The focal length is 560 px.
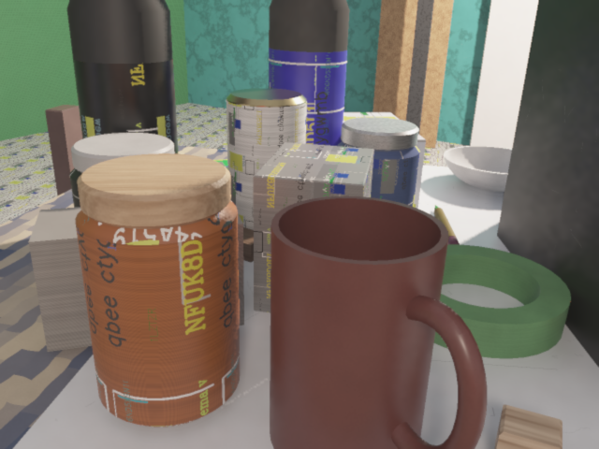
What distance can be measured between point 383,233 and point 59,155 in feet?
5.451

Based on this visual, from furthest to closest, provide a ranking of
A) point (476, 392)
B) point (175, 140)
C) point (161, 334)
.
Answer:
point (175, 140)
point (161, 334)
point (476, 392)

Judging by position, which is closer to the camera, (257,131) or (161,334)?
(161,334)

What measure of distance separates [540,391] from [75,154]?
319 millimetres

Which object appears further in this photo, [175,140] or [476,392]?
[175,140]

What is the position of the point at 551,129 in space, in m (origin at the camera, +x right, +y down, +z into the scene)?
(0.181, -0.068, 0.401)

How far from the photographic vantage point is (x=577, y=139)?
0.362 metres

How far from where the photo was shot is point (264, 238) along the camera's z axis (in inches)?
13.90

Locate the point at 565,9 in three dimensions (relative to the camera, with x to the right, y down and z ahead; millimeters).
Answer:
(184, -148, 385)

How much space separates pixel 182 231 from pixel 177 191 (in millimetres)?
17

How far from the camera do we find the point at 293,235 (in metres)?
0.257

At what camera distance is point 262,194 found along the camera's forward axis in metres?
0.342

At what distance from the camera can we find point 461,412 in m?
0.197

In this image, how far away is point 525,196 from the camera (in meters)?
0.445

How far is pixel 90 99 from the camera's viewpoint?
42.3 centimetres

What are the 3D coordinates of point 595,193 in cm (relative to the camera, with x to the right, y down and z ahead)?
(17.9, -1.9, 33.7)

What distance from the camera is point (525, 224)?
1.452 feet

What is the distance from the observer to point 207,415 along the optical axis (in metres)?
0.281

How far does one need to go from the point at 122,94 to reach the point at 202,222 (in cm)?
22.0

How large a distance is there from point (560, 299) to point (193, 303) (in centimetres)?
23.7

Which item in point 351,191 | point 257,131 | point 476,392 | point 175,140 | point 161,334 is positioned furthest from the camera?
point 175,140

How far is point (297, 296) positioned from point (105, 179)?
0.330 feet

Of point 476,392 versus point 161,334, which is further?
point 161,334
